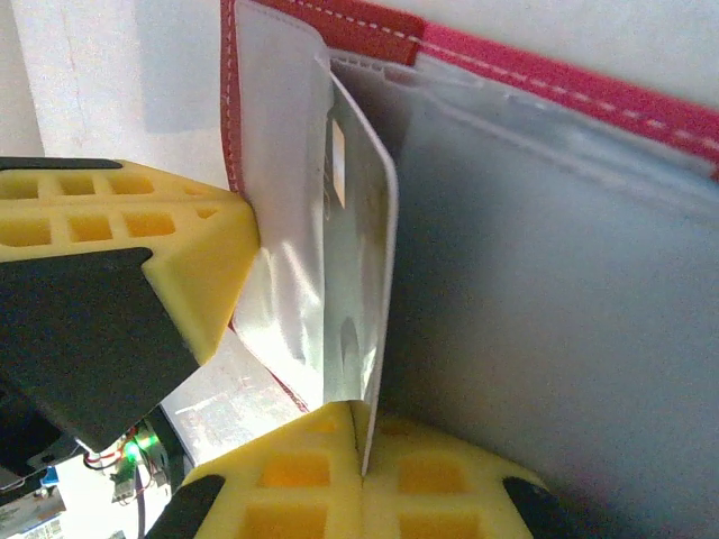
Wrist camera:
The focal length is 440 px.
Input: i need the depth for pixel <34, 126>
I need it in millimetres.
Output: 487 mm
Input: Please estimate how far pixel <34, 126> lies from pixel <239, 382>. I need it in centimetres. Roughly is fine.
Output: 49 cm
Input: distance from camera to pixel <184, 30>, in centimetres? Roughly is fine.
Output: 14 cm
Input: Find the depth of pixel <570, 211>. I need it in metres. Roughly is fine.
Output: 0.06 m
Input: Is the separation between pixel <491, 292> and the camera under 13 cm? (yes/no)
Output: yes
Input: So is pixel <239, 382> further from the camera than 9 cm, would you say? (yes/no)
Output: yes
